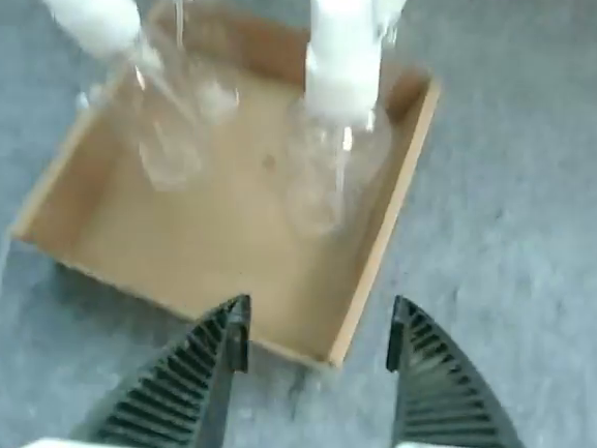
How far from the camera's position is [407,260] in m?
0.242

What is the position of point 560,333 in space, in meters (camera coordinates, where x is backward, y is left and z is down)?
(-0.233, -0.130, 0.054)

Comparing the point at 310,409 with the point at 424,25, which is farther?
the point at 424,25

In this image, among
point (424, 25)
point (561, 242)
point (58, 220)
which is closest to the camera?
point (58, 220)

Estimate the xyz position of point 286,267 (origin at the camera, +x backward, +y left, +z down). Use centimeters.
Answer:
(-23.8, 0.6, 2.2)

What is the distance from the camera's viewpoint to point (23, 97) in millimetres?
263

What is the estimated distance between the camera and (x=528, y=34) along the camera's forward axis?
28.9 centimetres

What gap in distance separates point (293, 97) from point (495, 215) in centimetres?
12.9

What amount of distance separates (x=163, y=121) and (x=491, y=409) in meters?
0.225

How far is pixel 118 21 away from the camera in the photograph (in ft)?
0.484

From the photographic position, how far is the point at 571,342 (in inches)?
9.12

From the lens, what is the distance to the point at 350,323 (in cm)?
19.1

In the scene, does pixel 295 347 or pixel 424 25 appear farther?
pixel 424 25

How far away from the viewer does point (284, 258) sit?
240 millimetres

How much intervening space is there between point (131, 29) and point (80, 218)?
0.381 feet

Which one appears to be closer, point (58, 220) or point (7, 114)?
point (58, 220)

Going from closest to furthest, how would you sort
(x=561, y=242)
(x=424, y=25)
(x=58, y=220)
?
(x=58, y=220) < (x=561, y=242) < (x=424, y=25)

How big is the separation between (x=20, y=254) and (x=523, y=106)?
28.6 centimetres

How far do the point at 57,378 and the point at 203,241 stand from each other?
0.303 feet

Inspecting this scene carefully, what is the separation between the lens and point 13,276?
23.2 cm

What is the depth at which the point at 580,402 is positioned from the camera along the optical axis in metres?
0.223

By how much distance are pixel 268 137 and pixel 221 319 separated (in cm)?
16.2

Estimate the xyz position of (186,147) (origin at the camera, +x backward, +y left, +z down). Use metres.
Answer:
(-0.256, 0.061, -0.042)
